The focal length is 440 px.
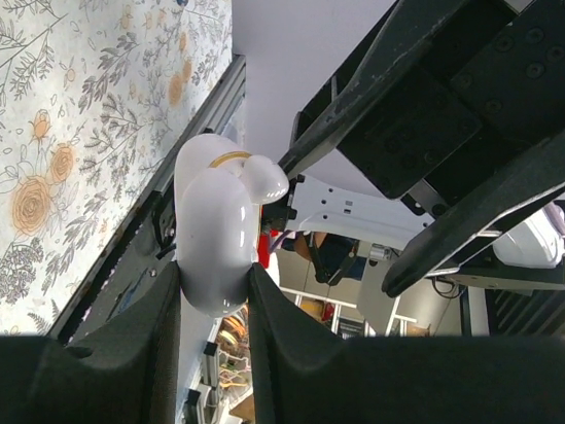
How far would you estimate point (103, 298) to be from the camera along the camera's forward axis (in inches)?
16.46

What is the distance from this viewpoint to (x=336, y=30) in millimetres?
737

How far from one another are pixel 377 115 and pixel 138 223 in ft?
1.093

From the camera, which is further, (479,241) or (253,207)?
(479,241)

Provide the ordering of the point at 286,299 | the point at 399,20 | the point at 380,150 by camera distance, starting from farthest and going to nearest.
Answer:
the point at 380,150 → the point at 399,20 → the point at 286,299

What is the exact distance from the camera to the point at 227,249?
12.5cm

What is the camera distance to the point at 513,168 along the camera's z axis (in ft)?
0.525

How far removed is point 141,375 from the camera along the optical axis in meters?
0.066

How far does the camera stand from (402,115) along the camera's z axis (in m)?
0.200

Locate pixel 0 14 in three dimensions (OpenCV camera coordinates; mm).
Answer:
(-158, -111, 228)

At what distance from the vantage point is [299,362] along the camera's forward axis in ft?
0.204

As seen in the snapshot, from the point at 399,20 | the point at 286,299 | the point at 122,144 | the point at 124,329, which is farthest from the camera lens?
the point at 122,144

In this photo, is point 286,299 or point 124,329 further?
point 286,299

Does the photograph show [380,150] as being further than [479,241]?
Yes

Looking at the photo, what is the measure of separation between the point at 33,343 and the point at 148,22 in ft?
1.401

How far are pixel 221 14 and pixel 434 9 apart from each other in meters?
0.513

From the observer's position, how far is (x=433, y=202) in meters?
0.212

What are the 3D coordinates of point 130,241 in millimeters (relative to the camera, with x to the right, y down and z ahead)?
(-161, 31, 451)

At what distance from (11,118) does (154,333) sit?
0.768 feet

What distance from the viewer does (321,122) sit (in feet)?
0.480

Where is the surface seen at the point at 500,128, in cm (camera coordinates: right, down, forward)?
(8.6, -3.4, 18.9)

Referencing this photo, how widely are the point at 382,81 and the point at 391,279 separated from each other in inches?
2.67

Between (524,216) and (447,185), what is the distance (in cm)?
3.8
